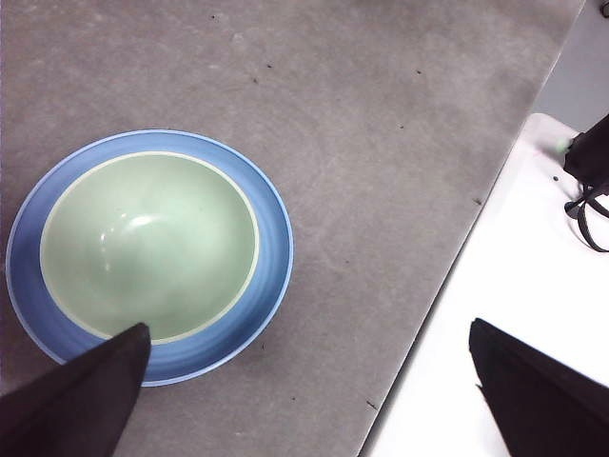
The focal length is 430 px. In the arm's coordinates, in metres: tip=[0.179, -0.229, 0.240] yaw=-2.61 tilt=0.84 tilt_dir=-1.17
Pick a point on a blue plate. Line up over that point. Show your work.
Blue plate: pixel (178, 361)
Where the gripper would land: (271, 405)
Gap right in the image ≈ -0.067 m
Gap up in the image ≈ 0.028 m
Image right, in the arm's axes = (cos(yaw), sin(yaw)) = (cos(-2.61), sin(-2.61)) = (-0.862, -0.507)
Image up, in the arm's axes = (-sin(yaw), cos(yaw)) = (0.507, -0.862)
Move = gap right × image right + gap up × image up = -0.067 × (-0.862, -0.507) + 0.028 × (0.507, -0.862) = (0.072, 0.010) m
Goal = tip + move = (0.179, -0.229) + (0.072, 0.010) = (0.251, -0.219) m
Distance to move = √(0.072² + 0.010²) = 0.073 m
Lined up to begin with (within 0.02 m)? 0.073 ≥ 0.02, so no
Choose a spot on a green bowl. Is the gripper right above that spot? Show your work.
Green bowl: pixel (150, 235)
Where the gripper would land: (271, 405)
Gap right in the image ≈ -0.102 m
Gap up in the image ≈ 0.126 m
Image right, in the arm's axes = (cos(yaw), sin(yaw)) = (cos(-2.61), sin(-2.61)) = (-0.862, -0.507)
Image up, in the arm's axes = (-sin(yaw), cos(yaw)) = (0.507, -0.862)
Move = gap right × image right + gap up × image up = -0.102 × (-0.862, -0.507) + 0.126 × (0.507, -0.862) = (0.152, -0.057) m
Goal = tip + move = (0.179, -0.229) + (0.152, -0.057) = (0.331, -0.286) m
Distance to move = √(0.152² + (-0.057)²) = 0.162 m
Lined up (within 0.02 m)? 0.162 ≥ 0.02, so no
